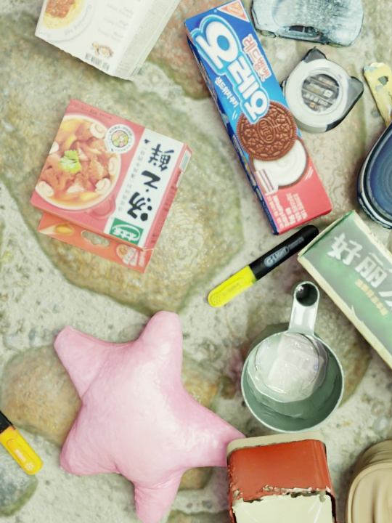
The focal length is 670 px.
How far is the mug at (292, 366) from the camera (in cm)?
58.5
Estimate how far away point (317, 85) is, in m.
0.599
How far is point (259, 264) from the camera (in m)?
0.621
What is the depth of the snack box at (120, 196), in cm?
61.0
